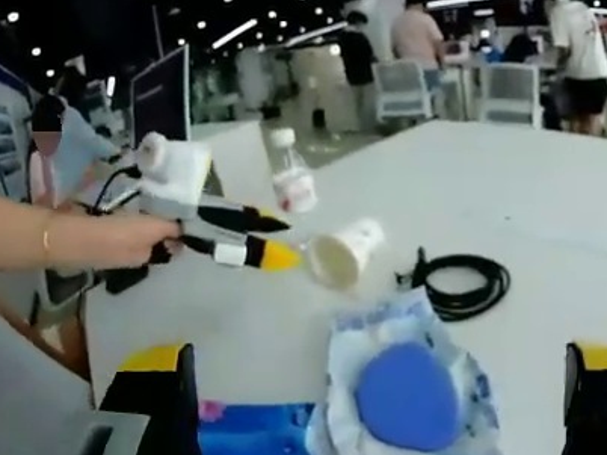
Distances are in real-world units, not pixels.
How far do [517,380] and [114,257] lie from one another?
377mm

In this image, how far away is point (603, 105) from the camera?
4.789 ft

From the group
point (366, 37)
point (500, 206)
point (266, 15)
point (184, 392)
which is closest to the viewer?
point (184, 392)

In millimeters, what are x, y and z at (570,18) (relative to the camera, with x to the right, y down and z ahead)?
(1806, -1520, 1318)

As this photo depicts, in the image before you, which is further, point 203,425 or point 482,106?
point 482,106

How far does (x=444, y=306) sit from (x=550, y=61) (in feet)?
8.858

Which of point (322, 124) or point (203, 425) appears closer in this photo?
point (203, 425)

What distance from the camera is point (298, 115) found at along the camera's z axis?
195.09 inches

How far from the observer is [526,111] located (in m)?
1.765

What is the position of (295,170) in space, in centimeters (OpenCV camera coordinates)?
(-1.2, -7.8, 43.4)

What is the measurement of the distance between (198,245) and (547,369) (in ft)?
1.105

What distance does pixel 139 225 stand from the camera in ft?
0.931

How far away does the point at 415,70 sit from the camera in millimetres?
2346

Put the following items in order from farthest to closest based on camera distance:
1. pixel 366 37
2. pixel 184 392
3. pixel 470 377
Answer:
pixel 366 37 → pixel 470 377 → pixel 184 392

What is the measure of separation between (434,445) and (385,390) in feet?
0.206

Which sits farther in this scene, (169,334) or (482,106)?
(482,106)

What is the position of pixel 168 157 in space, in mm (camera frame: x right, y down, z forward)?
(-124, -59, 266)

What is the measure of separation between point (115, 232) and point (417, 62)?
269.9 cm

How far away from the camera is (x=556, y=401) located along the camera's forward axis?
0.539 ft

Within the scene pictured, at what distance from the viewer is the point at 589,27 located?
1240mm

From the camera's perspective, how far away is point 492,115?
2.003 metres

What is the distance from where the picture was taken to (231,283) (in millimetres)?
448

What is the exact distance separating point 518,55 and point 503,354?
8.455ft
